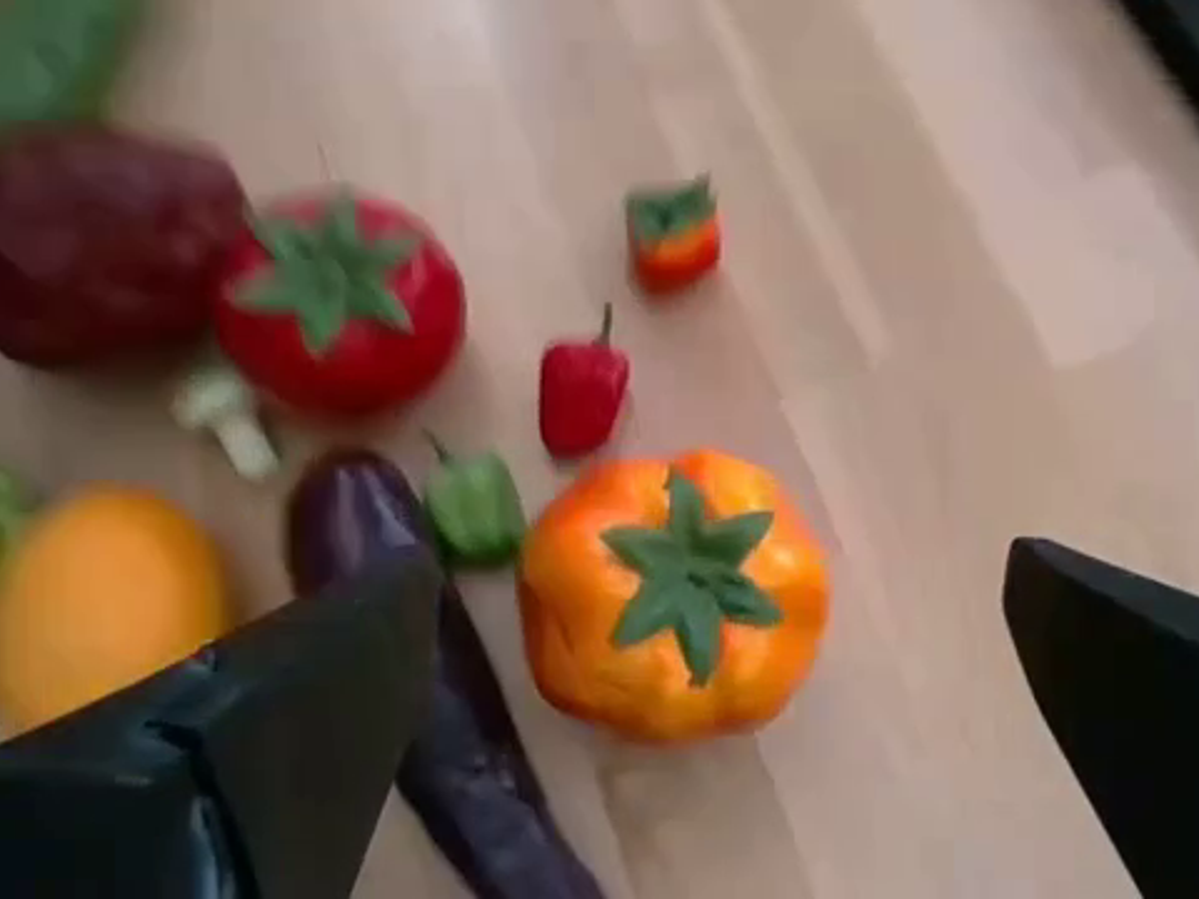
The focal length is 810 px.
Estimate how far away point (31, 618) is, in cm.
19.9
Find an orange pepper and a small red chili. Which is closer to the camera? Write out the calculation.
Orange pepper: pixel (673, 593), depth ≈ 19.2 cm
Small red chili: pixel (580, 395), depth ≈ 24.7 cm
Comparison: 19.2 < 24.7
Closer to the camera: orange pepper
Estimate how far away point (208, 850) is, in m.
0.06
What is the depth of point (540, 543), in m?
0.20
